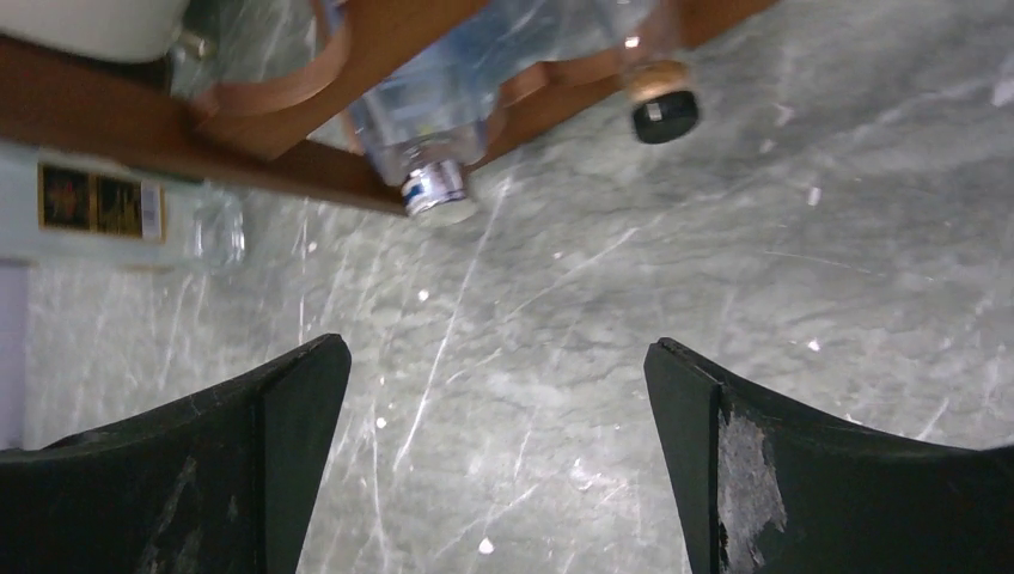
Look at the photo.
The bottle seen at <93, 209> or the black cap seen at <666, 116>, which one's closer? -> the black cap
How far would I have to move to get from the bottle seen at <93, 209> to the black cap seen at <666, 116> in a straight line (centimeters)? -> 36.0 centimeters
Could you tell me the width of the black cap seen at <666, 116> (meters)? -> 0.026 meters
